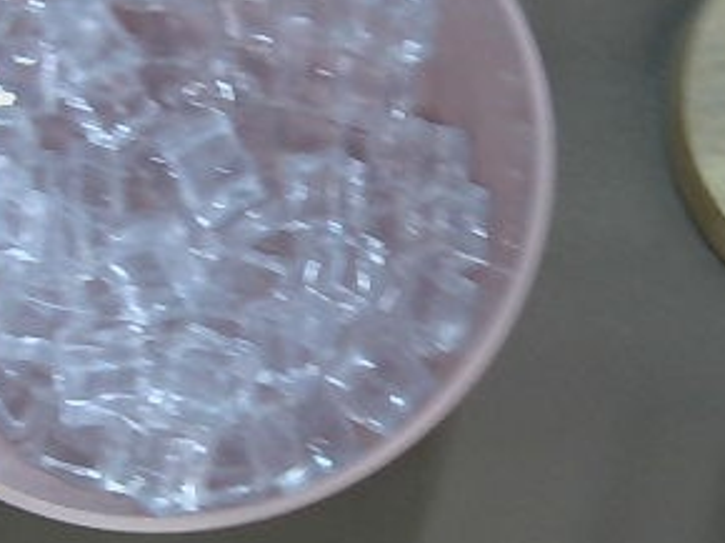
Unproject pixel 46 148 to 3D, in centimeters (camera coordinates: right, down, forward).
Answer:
(-9.3, -3.6, 34.2)

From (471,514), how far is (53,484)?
0.14 meters

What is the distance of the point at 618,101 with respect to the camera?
0.41m

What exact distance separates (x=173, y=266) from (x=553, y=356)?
5.13 inches

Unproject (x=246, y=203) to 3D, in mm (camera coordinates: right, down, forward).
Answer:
(-35, -20, 346)

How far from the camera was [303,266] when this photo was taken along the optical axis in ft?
1.12

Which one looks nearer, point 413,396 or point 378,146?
point 413,396

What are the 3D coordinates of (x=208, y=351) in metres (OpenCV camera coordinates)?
(-0.043, 0.023, 0.324)

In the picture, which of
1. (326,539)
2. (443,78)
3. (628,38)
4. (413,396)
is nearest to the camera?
(413,396)

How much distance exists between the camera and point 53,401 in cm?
31.3

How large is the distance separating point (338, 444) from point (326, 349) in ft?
0.12

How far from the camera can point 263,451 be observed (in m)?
0.31

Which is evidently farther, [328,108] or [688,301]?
[688,301]

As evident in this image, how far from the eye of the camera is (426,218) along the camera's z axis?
337 mm

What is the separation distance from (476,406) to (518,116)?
0.354 ft

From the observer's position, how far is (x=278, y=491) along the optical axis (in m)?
0.29

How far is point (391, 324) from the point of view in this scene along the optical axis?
0.33 m

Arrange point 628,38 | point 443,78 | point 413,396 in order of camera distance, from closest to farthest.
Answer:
point 413,396, point 443,78, point 628,38

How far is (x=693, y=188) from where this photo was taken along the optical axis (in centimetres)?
39.0

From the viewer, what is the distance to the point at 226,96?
1.160ft

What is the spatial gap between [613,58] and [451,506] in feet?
0.55

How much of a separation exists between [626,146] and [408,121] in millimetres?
97

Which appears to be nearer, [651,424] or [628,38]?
[651,424]
